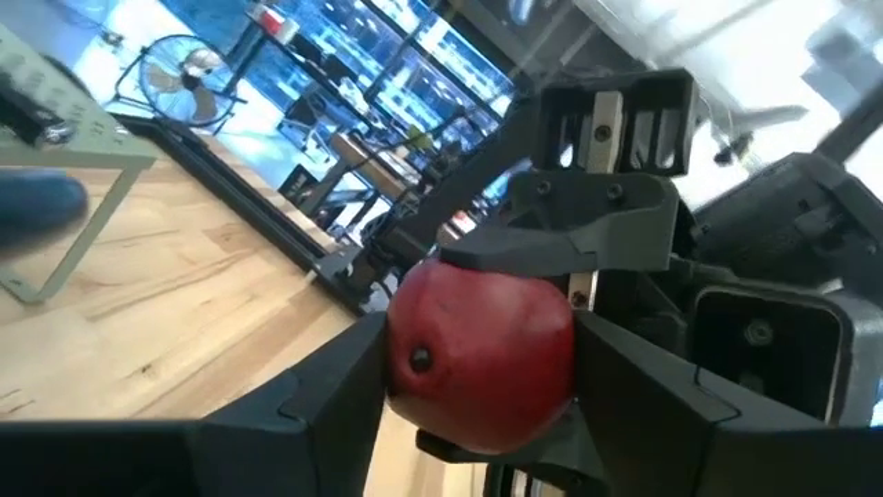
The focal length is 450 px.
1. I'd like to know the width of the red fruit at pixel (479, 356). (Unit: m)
0.040 m
